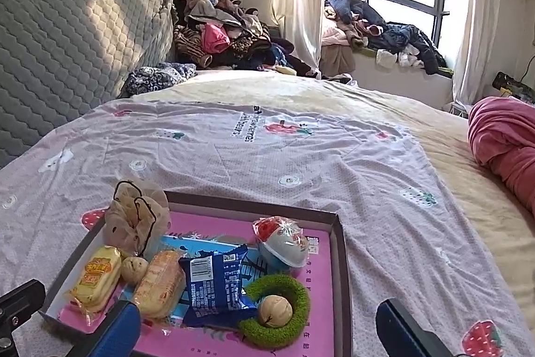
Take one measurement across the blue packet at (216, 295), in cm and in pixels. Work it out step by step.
True size ~ 7.0 cm
Edges: (210, 255), (221, 327)
Size in pixels = sqrt((221 - 210)**2 + (327 - 255)**2) = 73 px
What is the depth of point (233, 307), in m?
0.25
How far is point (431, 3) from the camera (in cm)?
213.2
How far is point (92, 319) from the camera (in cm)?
24.6
